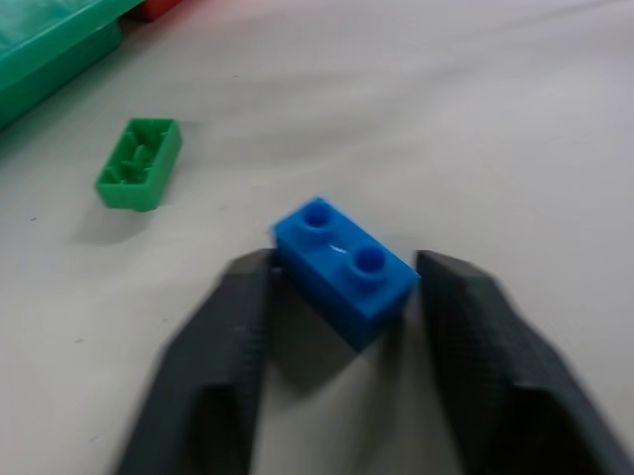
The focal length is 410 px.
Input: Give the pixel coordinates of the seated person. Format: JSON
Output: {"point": null}
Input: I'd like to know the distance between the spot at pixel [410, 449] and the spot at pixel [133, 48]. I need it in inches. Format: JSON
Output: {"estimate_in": 8.8}
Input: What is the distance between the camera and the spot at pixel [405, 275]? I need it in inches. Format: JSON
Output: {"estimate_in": 3.7}
